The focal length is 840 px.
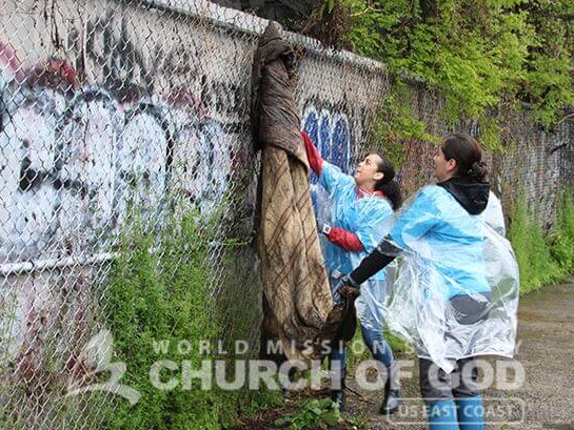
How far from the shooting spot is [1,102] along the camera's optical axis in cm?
363

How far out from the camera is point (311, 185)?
5670 mm

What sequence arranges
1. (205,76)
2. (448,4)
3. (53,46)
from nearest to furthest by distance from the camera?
1. (53,46)
2. (205,76)
3. (448,4)

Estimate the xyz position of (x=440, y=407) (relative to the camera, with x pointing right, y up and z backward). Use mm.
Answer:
(782, -980, -4258)

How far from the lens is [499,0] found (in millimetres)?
8345

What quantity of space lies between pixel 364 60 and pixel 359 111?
427 millimetres

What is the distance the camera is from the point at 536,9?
11668 mm

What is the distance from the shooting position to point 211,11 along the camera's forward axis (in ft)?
16.5

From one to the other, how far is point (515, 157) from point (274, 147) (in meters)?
7.06

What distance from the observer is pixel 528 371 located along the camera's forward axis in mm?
6873

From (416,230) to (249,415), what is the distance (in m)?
1.76

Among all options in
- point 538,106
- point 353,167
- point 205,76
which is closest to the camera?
point 205,76

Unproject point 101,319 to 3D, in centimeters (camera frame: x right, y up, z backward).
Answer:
(-94, -53, -425)

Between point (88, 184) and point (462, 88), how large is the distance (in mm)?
4792

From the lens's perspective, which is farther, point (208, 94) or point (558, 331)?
point (558, 331)

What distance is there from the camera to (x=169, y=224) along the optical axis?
15.4 feet

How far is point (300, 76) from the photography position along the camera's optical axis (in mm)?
5958

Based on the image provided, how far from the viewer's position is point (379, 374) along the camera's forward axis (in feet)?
20.3

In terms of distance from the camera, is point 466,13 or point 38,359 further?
point 466,13

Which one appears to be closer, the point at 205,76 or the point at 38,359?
the point at 38,359

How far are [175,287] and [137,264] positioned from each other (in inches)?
11.8

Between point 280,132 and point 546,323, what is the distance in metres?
5.02

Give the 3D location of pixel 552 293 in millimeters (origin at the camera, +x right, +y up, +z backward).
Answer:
(3495, -1040, -11041)
